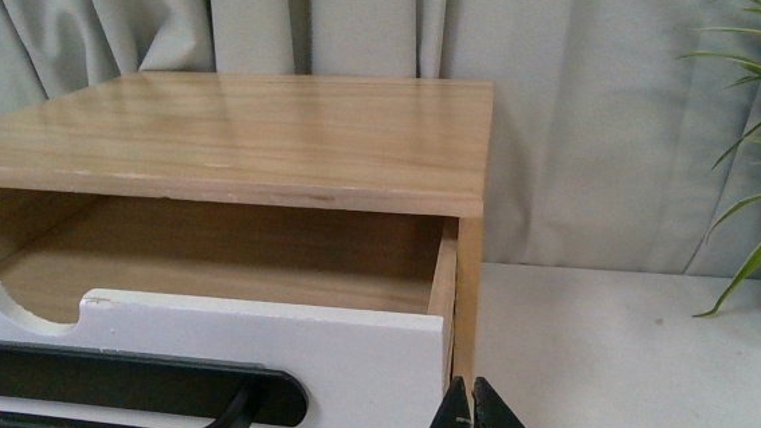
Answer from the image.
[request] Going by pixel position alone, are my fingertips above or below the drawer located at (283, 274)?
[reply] Below
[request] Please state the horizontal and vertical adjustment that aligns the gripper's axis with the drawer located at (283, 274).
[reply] Left 3.7 in, down 4.4 in
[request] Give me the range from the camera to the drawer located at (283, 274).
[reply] 14.0 in
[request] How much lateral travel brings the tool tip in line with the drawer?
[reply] Left 3.7 in
